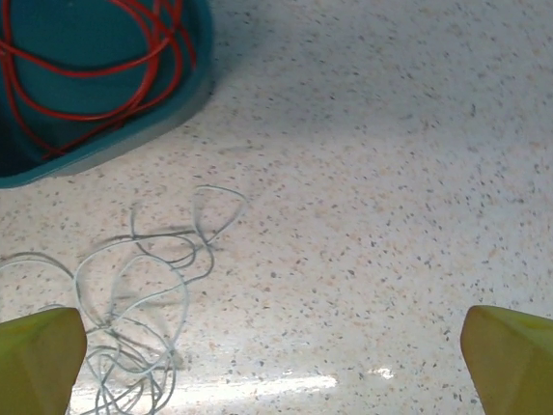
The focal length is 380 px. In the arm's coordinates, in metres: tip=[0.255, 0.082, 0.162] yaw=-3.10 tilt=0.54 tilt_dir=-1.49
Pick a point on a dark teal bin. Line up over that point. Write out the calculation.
Dark teal bin: pixel (63, 23)
Where the gripper would land: (277, 260)
Error right in the image ≈ -0.142 m
Error up in the image ≈ 0.160 m
Image right, in the arm's axes = (cos(yaw), sin(yaw)) = (cos(-3.10), sin(-3.10)) = (-0.999, -0.042)
Image up, in the arm's axes = (-sin(yaw), cos(yaw)) = (0.042, -0.999)
Move = error right × image right + error up × image up = -0.142 × (-0.999, -0.042) + 0.160 × (0.042, -0.999) = (0.149, -0.154) m
Target = tip + move = (0.255, 0.082) + (0.149, -0.154) = (0.404, -0.072) m
Length of the move = √(0.149² + (-0.154)²) = 0.214 m
Lined up to begin with (within 0.02 m)? 0.214 ≥ 0.02, so no
